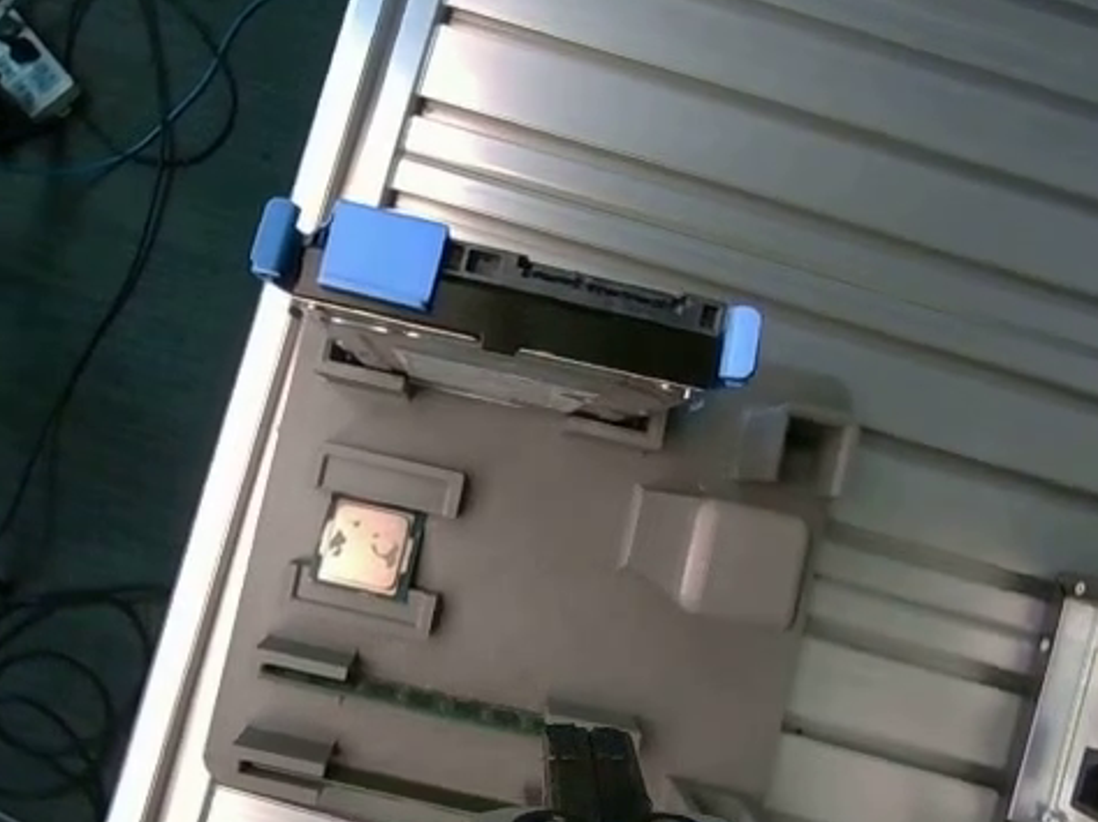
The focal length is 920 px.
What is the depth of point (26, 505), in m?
1.19
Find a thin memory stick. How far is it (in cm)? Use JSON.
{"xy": [450, 702], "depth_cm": 35.1}
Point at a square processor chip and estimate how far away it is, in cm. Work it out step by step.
Location: (367, 542)
Opposite edges: (321, 538), (416, 558)
Apparent span = √((416 - 321)² + (558 - 538)²) = 97 px
Physical span ≈ 3.7 cm
Depth = focal length · physical span / apparent span = 920 · 3.7 / 97 = 35.1 cm
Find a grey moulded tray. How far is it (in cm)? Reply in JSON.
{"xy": [540, 603], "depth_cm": 35.9}
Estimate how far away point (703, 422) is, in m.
0.36
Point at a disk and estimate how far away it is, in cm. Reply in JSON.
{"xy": [564, 306], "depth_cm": 21.5}
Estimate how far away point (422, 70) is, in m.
0.38
